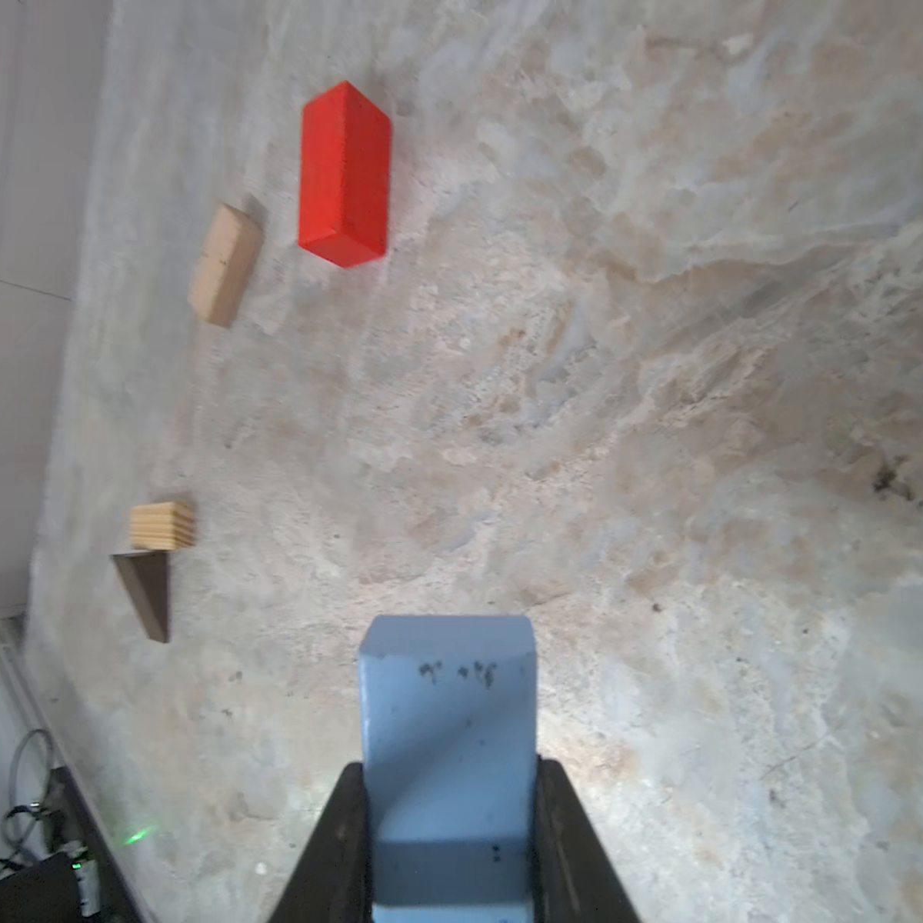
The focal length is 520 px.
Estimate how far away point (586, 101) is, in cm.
18.8
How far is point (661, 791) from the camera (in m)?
0.172
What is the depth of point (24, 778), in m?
0.537
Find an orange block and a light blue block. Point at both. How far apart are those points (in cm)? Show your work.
Orange block: pixel (346, 126), depth ≈ 22.0 cm
Light blue block: pixel (448, 671), depth ≈ 8.2 cm
Difference in the image plane ≈ 17.9 cm
Depth difference = 22.0 - 8.2 = 13.8 cm
Total distance = √(difference in the image plane² + depth difference²) = √(17.9² + 13.8²) = 22.6 cm
